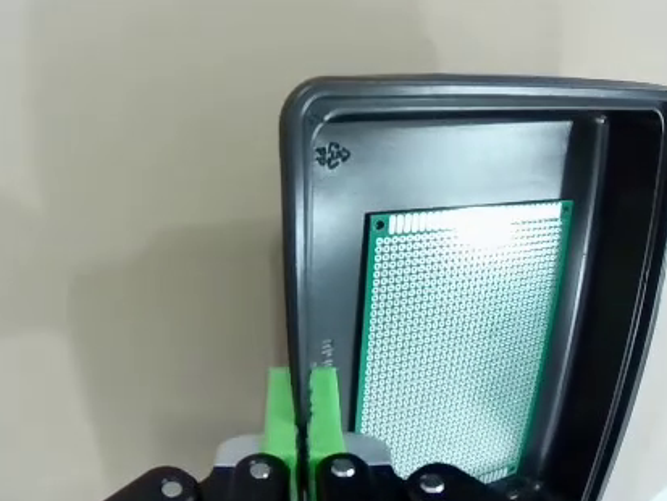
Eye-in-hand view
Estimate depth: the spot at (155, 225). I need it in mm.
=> The spot at (155, 225) sits about 178 mm away.
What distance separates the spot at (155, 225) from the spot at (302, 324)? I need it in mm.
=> My estimate is 76 mm.
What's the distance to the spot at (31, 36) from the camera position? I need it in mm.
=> The camera is 146 mm from the spot at (31, 36).
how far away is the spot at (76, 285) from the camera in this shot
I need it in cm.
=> Depth: 17.1 cm.
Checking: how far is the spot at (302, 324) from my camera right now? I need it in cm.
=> The spot at (302, 324) sits about 12.6 cm away.
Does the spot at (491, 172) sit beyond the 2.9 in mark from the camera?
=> Yes
